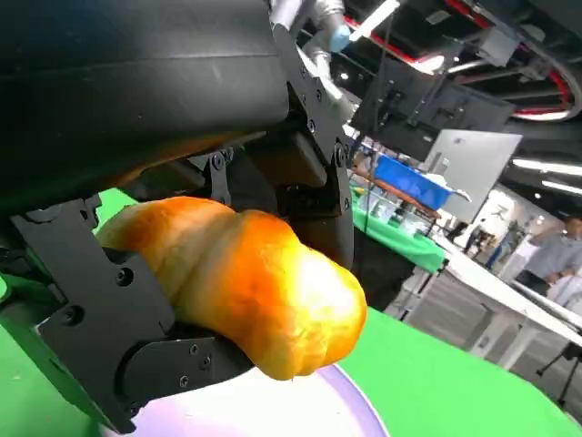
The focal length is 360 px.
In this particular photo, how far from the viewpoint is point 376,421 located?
263 mm

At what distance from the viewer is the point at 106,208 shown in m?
0.434

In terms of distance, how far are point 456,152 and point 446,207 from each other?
0.491 meters

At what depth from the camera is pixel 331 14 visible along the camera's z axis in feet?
5.278

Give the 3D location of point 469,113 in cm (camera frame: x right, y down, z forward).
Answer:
(106.1, -65.3, 217.3)

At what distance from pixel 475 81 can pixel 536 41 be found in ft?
5.055

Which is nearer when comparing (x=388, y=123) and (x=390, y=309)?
(x=390, y=309)

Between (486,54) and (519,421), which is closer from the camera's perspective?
(519,421)

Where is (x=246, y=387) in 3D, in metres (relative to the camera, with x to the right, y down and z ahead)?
(-0.036, 0.123, 0.260)

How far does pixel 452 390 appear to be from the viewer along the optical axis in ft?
1.430

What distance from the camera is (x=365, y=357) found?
404 mm

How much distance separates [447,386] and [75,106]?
500mm

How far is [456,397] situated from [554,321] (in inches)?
45.18

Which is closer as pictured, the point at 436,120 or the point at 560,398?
the point at 436,120

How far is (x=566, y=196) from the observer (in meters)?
5.715

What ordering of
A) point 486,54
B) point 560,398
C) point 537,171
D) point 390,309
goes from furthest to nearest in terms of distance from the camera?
1. point 537,171
2. point 486,54
3. point 560,398
4. point 390,309

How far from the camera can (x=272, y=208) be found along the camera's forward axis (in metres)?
0.944

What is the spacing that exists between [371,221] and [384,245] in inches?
3.08

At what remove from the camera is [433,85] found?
2282mm

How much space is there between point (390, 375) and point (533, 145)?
6555 mm

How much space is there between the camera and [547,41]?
411.0 cm

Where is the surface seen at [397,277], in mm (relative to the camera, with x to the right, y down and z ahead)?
(294, 166, 1034)

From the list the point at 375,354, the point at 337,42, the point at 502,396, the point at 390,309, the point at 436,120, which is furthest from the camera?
the point at 436,120
